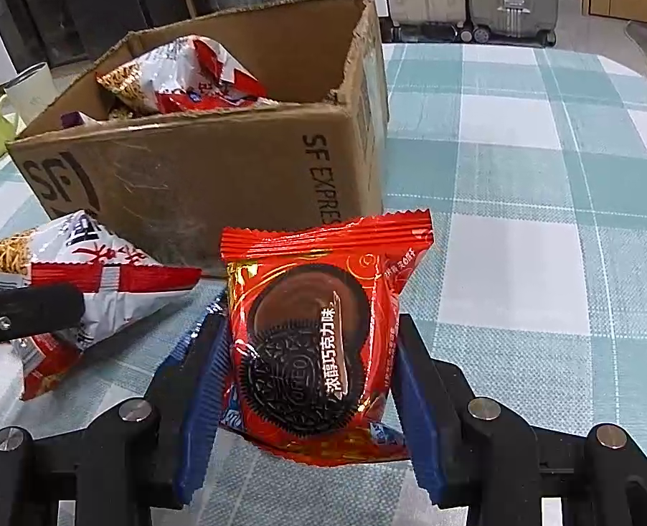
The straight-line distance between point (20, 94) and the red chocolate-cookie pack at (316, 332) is 0.82m.
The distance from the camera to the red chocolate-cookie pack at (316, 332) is 0.11m.
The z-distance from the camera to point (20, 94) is 0.62m.
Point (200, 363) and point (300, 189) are 0.12m apart.
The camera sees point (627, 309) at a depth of 0.21m.
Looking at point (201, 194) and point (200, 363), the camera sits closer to point (200, 363).
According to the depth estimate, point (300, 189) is 0.20m from the camera.
